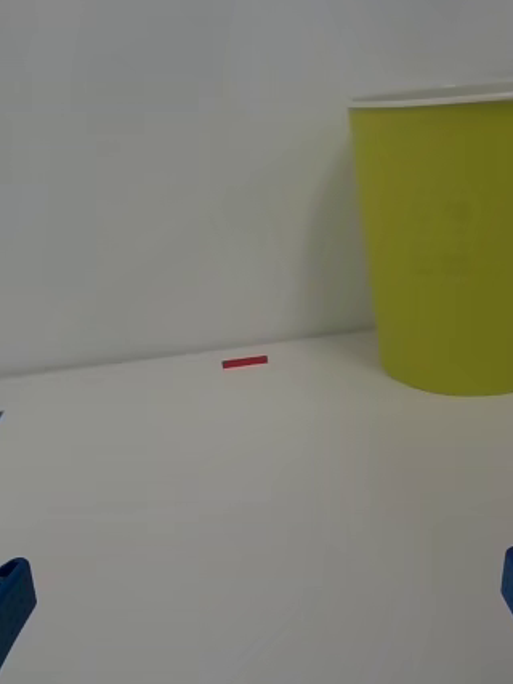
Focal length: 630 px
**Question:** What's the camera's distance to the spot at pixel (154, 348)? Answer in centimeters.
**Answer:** 65.9 centimeters

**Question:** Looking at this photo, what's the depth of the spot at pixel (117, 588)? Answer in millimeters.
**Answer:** 352 millimeters

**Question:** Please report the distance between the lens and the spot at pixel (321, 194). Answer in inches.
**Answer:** 23.9 inches

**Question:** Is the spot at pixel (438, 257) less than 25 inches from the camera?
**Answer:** yes

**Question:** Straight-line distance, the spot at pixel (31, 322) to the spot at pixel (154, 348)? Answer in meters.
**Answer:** 0.124 meters

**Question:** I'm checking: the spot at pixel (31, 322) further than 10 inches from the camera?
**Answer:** yes

